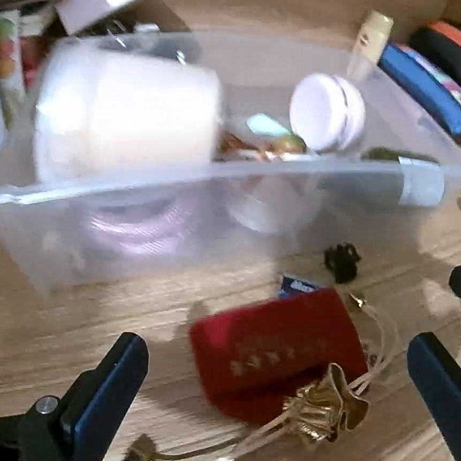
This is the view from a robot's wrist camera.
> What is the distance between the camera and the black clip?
19.0 cm
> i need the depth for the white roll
9.6 cm
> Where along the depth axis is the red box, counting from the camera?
13.6 cm
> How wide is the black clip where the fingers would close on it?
2.1 cm
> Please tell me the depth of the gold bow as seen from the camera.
12.1 cm
